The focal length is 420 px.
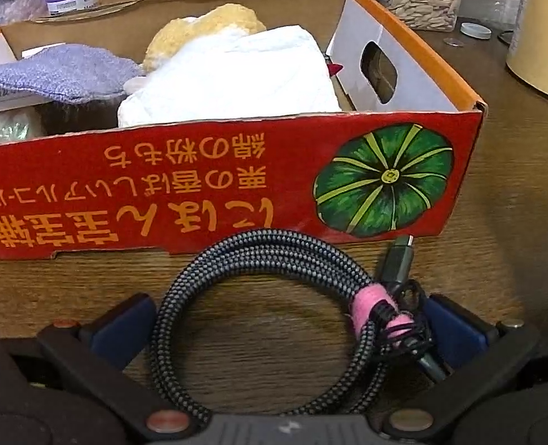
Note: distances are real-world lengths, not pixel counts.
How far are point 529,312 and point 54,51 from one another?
1.028 feet

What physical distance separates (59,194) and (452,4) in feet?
1.540

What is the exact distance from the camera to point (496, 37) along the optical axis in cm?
43.9

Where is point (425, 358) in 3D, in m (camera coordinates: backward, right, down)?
(-0.126, 0.050, 0.046)

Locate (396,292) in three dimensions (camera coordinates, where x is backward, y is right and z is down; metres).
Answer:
(-0.151, 0.046, 0.027)

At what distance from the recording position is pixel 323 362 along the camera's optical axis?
5.80 inches

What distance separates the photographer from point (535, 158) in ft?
0.798

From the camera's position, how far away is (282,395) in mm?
138

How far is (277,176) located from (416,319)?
7.3cm

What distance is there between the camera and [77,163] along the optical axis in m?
0.142

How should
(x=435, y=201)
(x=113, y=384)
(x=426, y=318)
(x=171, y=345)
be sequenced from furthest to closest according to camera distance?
(x=435, y=201) → (x=171, y=345) → (x=426, y=318) → (x=113, y=384)

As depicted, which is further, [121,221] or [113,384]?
[121,221]

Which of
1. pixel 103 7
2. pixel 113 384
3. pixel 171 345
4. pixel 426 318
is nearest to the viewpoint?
pixel 113 384

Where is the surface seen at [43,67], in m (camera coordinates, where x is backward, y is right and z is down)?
(-0.181, -0.122, -0.079)

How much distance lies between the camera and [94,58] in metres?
0.242

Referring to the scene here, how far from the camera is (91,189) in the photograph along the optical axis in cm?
15.2

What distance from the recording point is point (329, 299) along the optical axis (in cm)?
16.7

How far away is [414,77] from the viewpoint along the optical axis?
7.81 inches

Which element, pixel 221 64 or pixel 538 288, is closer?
pixel 538 288

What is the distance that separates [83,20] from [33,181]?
0.768ft

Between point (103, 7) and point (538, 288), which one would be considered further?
point (103, 7)

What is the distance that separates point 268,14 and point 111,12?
0.136 m

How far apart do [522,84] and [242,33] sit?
0.915 ft
